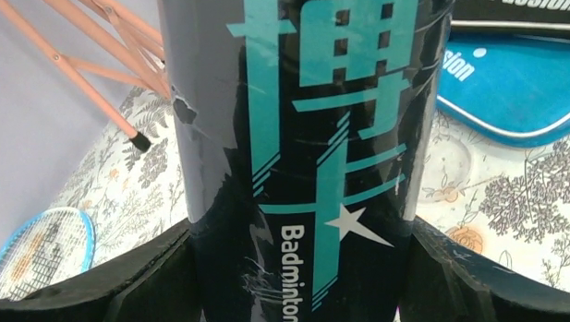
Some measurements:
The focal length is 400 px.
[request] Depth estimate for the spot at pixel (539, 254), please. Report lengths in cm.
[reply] Around 24.8 cm
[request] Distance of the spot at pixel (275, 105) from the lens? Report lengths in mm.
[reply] Around 69 mm
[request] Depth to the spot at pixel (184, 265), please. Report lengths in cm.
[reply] Around 10.3 cm
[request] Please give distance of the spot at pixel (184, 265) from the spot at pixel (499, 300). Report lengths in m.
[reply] Around 0.073 m
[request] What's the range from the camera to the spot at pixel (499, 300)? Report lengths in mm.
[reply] Around 65 mm
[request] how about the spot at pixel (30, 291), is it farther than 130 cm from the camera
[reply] No
